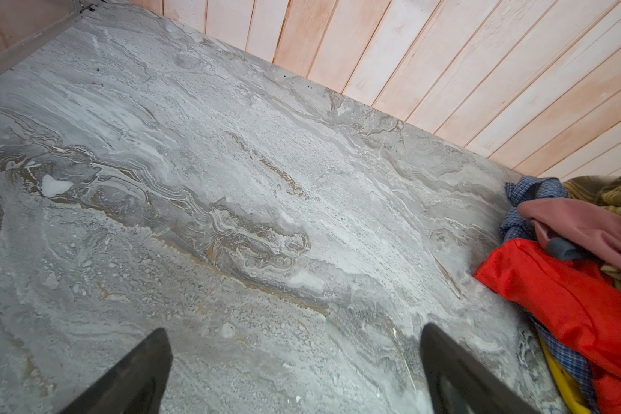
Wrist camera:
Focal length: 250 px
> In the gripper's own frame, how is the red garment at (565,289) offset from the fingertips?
Right by 11.4in, down by 4.5in and forward by 5.1in.
